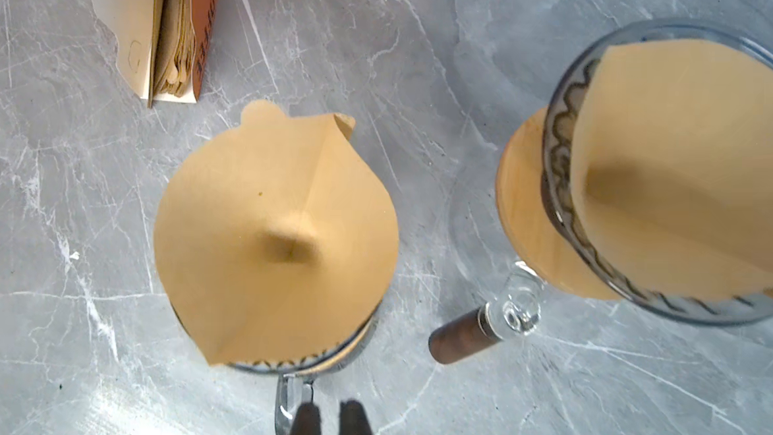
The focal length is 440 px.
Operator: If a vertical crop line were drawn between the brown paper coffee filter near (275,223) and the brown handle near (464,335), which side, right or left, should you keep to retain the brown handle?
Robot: right
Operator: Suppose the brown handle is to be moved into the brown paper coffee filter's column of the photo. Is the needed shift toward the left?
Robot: yes
